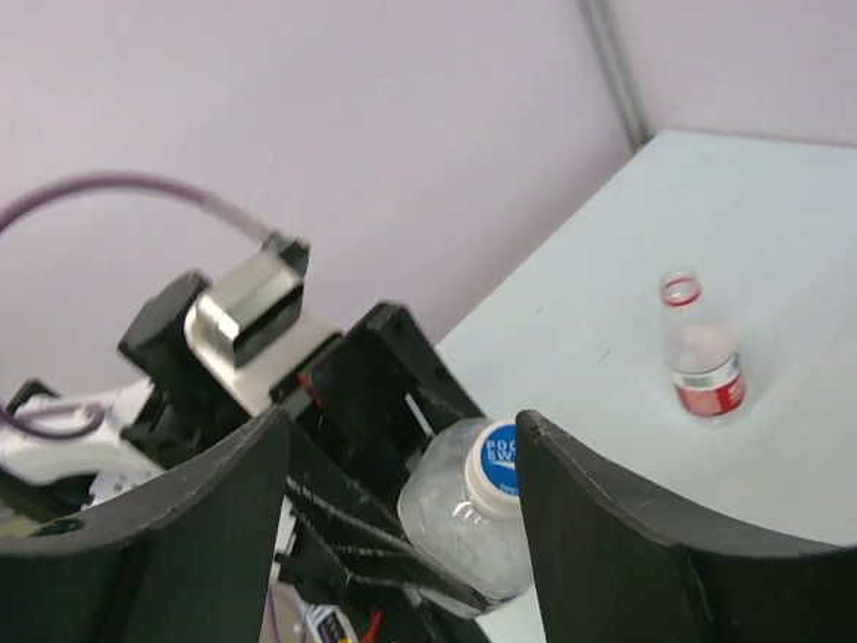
Q1. Camera's-eye view: which sideways move, right or left, would carry the gripper clear of the bottle at column 703, row 361?
A1. left

Q2. An arrow drawn on the photo from the white cap at column 491, row 484 to the bottle at column 703, row 361 points which way horizontally, right or left?
A2. right

Q3. If this photo were rotated 180 degrees, which would then sit nearer the top edge, the bottle at column 703, row 361 or the white cap at column 491, row 484?
A3. the white cap

Q4. Sorting objects by depth in ascending order, with depth measured from the camera, which comes first, the bottle at column 703, row 361 or the white cap at column 491, row 484?
A4. the white cap

Q5. Using a depth slice that isolates whichever of the white cap at column 491, row 484 and the bottle at column 703, row 361 is nearer, would the slice contain the bottle at column 703, row 361?
A5. no

